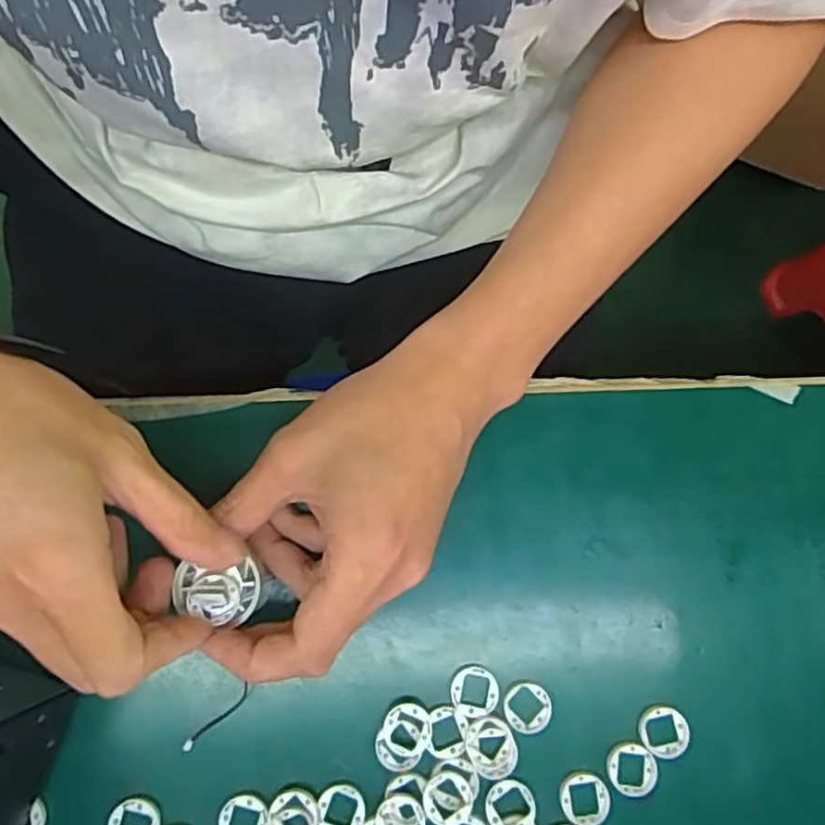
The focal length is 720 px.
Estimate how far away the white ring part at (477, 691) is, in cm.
32.7
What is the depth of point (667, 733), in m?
0.33
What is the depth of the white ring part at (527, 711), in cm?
32.7
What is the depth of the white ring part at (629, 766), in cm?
32.4
